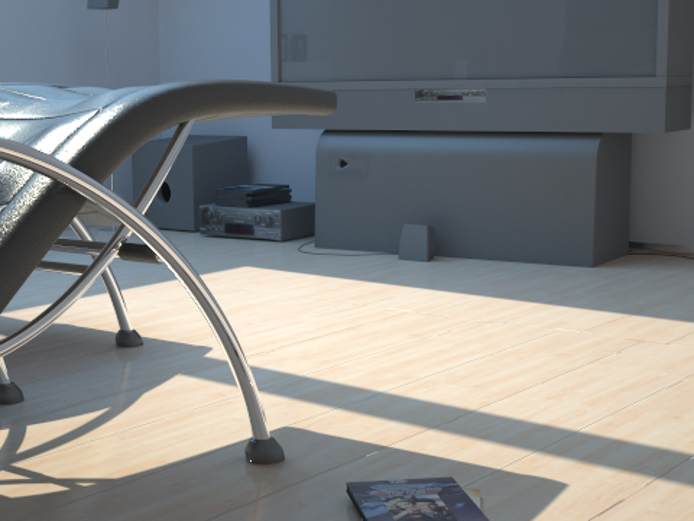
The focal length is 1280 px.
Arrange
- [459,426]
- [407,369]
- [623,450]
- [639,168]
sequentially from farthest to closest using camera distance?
[639,168] → [407,369] → [459,426] → [623,450]

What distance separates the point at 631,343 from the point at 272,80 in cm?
248

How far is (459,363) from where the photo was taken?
3.23 m

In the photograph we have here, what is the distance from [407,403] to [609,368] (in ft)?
2.00

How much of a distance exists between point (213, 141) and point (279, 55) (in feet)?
2.49

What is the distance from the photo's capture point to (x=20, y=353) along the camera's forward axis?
11.1 feet

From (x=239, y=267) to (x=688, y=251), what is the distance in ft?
5.73

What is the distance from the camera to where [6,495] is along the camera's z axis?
7.27ft

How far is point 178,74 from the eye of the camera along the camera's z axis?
6.53 metres

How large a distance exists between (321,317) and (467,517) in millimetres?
1857

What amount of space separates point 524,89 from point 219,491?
299 cm

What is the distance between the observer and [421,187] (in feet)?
16.8

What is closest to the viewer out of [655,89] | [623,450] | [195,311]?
[623,450]

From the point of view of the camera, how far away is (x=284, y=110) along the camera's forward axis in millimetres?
2503

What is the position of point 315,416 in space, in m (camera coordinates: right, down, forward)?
(-0.07, 0.33, 2.74)

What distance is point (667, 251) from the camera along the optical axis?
16.8 feet

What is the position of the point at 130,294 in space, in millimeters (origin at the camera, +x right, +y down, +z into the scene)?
(-730, 115, 4289)

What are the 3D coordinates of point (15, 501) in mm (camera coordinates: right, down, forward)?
(-575, 418, 2184)

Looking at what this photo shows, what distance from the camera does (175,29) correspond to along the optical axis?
6506 mm

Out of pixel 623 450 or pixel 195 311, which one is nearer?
pixel 623 450

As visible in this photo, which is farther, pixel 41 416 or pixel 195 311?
pixel 195 311

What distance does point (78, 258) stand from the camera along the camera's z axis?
516 cm
